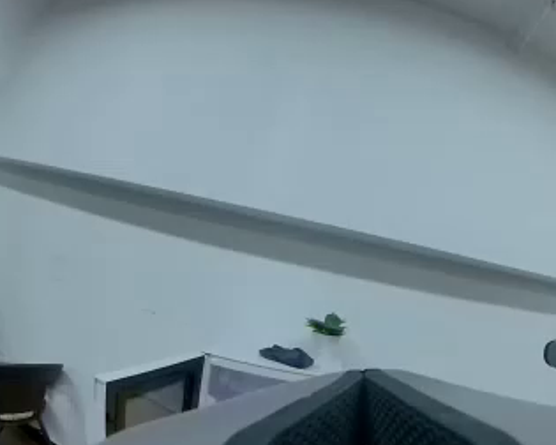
From where this photo was taken, how far away is the microwave located at (x=177, y=394)?
649mm

From where this photo was taken, how far away is point (x=528, y=294)?
860mm

From where this photo was taken, how far away is point (x=195, y=223)?
1213mm

From where this photo was taken, how far away is point (x=443, y=188)?
927mm

From where this photo was taken, how far away is point (x=127, y=214)?
1287mm

From where this photo was taken, how far away is point (x=129, y=320)?
1153mm

I want to know how far point (x=232, y=128) is from the camera.
1135mm

